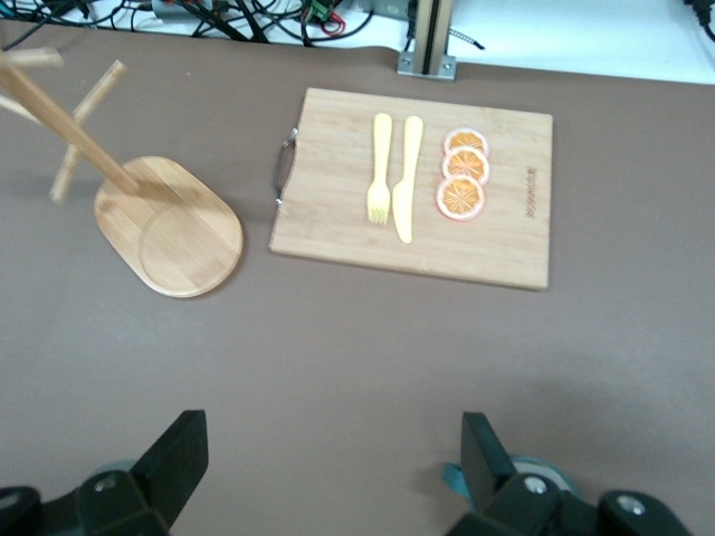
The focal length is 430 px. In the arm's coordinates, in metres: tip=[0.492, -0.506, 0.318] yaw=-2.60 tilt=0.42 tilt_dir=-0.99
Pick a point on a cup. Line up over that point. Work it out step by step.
Cup: at (453, 479)
Where the gripper would land: (359, 426)
Error right in the image ≈ 0.097 m
Error up in the image ≈ -0.055 m
Image right, in the arm's axes = (cos(yaw), sin(yaw)) = (cos(-2.60), sin(-2.60)) = (-0.857, -0.516)
Image up, in the arm's axes = (-sin(yaw), cos(yaw)) = (0.516, -0.857)
Move = error right × image right + error up × image up = 0.097 × (-0.857, -0.516) + (-0.055) × (0.516, -0.857) = (-0.112, -0.003) m
Target = tip + move = (0.492, -0.506) + (-0.112, -0.003) = (0.380, -0.509) m
Length of the move = √((-0.112)² + (-0.003)²) = 0.112 m
Lined up to begin with (within 0.02 m)? 0.112 ≥ 0.02, so no
